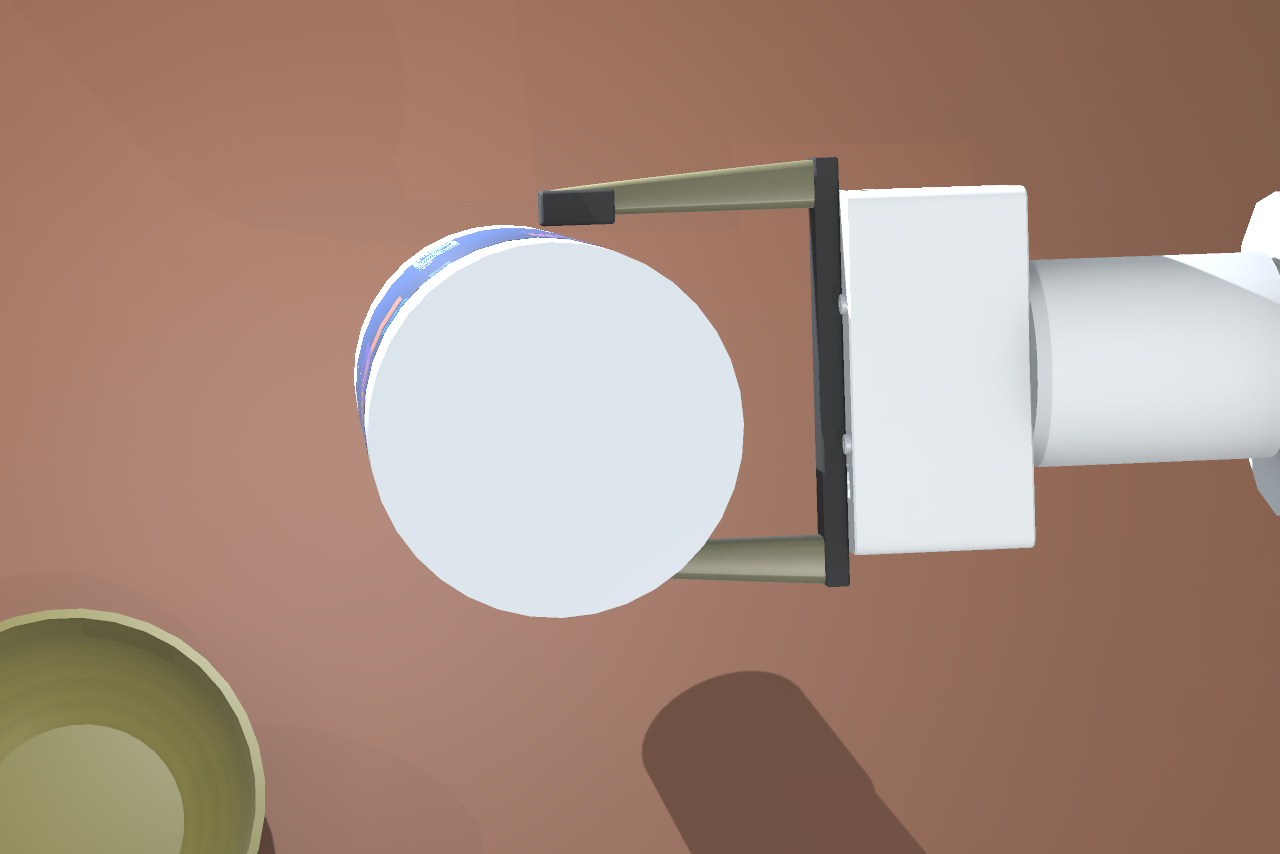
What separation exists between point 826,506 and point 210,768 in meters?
0.32

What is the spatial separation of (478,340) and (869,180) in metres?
0.50

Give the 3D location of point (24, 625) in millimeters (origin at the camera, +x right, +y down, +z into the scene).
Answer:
(-193, 62, 1117)

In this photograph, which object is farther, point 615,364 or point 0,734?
point 0,734

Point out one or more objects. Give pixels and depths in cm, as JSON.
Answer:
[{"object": "bottle", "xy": [546, 419], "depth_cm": 71.6}]

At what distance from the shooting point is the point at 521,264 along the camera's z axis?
71.3 centimetres

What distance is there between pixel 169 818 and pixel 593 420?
1.477ft

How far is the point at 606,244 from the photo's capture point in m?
1.19

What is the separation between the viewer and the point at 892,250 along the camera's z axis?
0.86 m

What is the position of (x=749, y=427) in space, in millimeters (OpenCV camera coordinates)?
(36, 0, 1169)

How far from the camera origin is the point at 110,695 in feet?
3.72

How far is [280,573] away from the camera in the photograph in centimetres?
115.7

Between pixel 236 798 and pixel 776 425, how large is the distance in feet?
0.70

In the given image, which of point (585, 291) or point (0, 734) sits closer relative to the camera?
point (585, 291)

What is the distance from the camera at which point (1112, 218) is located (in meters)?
1.19

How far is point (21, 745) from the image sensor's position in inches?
44.70

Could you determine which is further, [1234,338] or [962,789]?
[962,789]

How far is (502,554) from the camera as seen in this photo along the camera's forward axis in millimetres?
717
